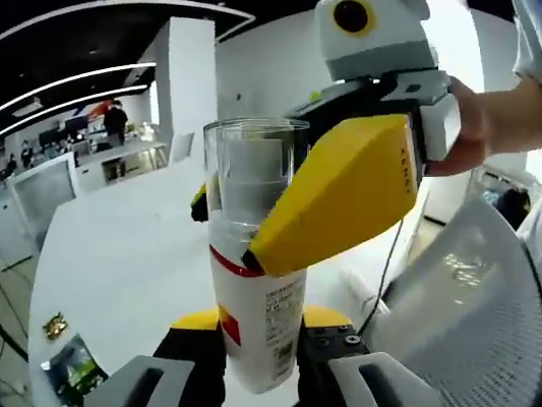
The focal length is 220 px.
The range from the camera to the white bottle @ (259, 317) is 6.2 cm.
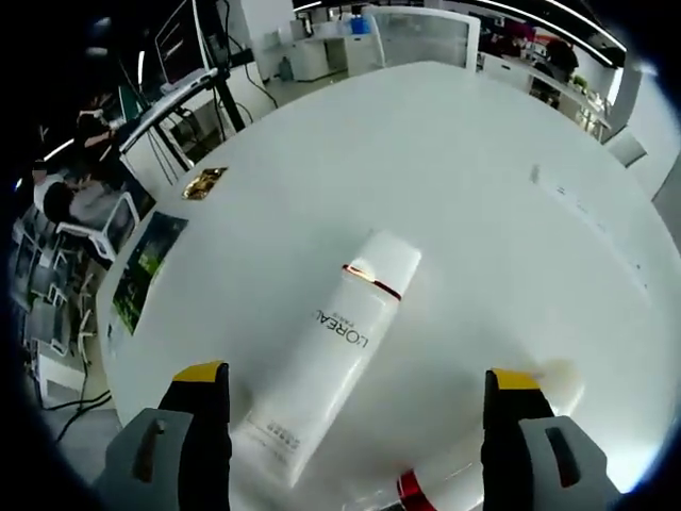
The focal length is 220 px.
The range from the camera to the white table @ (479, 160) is 21.2 cm.
